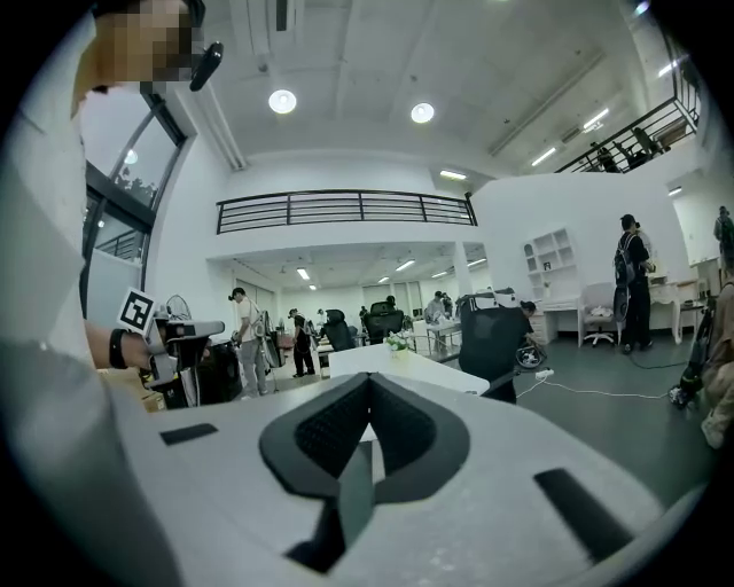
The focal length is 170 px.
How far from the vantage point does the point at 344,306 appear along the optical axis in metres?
6.235

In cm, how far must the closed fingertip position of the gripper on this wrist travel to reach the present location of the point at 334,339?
175.8

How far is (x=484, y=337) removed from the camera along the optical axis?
1.024m

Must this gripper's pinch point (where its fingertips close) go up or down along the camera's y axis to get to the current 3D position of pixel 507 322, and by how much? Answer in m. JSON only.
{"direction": "down", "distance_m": 0.167}

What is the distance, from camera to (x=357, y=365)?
110.3 cm

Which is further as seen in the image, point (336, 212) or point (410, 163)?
point (410, 163)

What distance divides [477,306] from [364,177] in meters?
3.782

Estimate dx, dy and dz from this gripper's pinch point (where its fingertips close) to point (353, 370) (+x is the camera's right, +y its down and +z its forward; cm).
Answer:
(-8.5, 46.2, 88.5)

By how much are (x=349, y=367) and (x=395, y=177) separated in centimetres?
445.0

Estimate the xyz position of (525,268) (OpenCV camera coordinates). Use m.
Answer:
(3.091, -0.358, 2.687)

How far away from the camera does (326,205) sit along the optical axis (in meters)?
3.399

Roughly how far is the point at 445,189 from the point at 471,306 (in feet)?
15.129

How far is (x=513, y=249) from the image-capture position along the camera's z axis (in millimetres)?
2936

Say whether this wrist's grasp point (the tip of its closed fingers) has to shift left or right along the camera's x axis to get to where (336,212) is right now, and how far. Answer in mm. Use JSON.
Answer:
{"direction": "left", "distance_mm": 668}

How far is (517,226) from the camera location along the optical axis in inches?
107.64

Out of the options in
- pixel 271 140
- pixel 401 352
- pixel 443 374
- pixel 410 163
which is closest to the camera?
pixel 443 374

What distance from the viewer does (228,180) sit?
3.102m

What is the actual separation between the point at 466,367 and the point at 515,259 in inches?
124.43

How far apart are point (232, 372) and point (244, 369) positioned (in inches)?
9.92

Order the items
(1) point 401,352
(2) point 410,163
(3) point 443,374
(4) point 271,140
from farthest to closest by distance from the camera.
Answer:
1. (2) point 410,163
2. (4) point 271,140
3. (1) point 401,352
4. (3) point 443,374

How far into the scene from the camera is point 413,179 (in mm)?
4028

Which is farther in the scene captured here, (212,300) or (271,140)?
(271,140)

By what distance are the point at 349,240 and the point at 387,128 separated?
3.535m

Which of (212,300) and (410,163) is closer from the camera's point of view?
(212,300)

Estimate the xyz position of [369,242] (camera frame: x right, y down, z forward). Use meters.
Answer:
(0.022, -0.864, 3.266)

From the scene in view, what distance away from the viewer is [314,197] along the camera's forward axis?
3.380 metres

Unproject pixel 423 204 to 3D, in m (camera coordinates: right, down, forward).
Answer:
(1.340, -2.010, 3.858)
